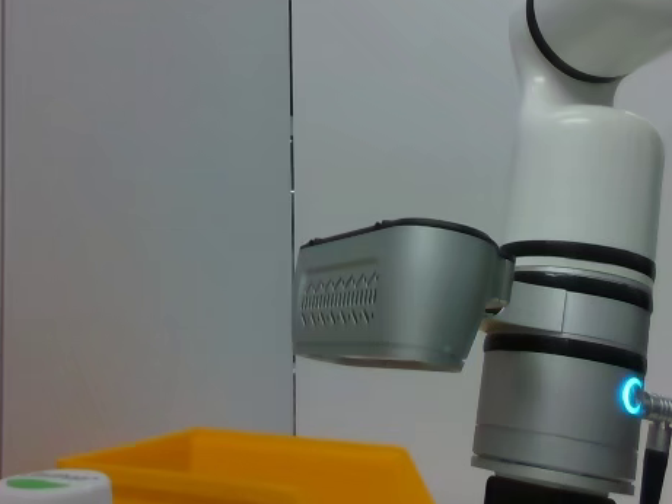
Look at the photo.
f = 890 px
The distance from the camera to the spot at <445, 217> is 35in.
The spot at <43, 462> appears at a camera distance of 25in.
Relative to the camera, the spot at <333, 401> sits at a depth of 37in.
